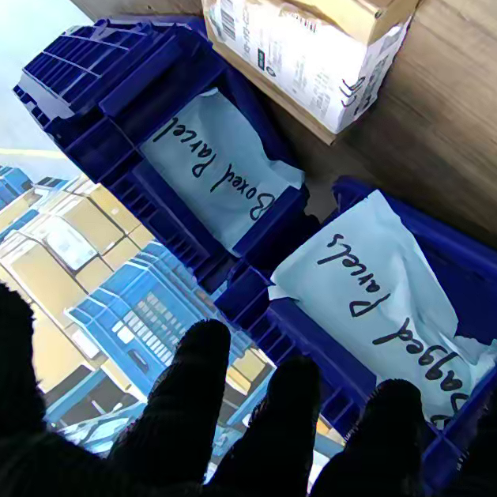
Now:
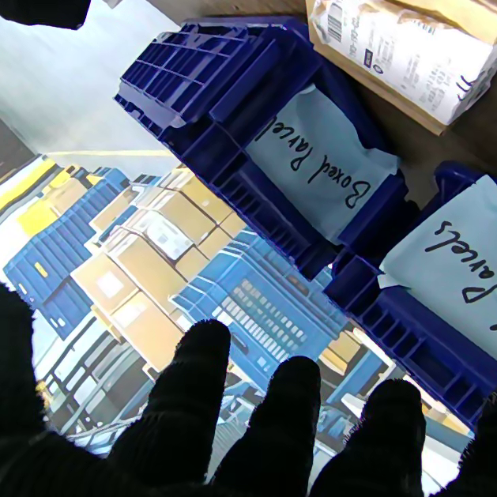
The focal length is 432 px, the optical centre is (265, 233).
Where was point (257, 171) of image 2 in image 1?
[153, 174]
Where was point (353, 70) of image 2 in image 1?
[251, 74]
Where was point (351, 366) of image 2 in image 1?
[254, 385]
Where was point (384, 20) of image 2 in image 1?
[268, 14]
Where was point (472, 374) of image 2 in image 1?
[352, 389]
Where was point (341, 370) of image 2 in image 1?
[244, 389]
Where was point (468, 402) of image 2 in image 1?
[346, 416]
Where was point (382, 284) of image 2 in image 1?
[272, 296]
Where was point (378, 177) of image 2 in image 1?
[280, 189]
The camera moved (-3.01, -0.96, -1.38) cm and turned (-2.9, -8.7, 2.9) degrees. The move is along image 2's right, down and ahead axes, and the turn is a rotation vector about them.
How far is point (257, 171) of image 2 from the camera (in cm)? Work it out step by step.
Same point in image 1: (153, 174)
Lens distortion: small
Without the rotation = (153, 174) rotated by (2.9, 8.7, -2.9) degrees = (217, 157)
Shift in x = 217 - 257 = -40 px
Pixels from centre = 217 - 265 = -48 px
Depth = (focal length × move right - pixels from centre × move ahead) / shift = (432 × (-3.01) - (-48) × (-1.38)) / (-40) = (-1300.32 - 66.24) / (-40) = -1366.56 / (-40) = 34.2 cm
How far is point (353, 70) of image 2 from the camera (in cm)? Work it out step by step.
Same point in image 1: (251, 74)
Lens distortion: small
Without the rotation = (251, 74) rotated by (2.9, 8.7, -2.9) degrees = (308, 47)
Shift in x = 308 - 353 = -45 px
Pixels from centre = 308 - 265 = 43 px
Depth = (focal length × move right - pixels from centre × move ahead) / shift = (432 × (-3.01) - 43 × (-1.38)) / (-45) = (-1300.32 - (-59.34)) / (-45) = -1240.98 / (-45) = 27.6 cm
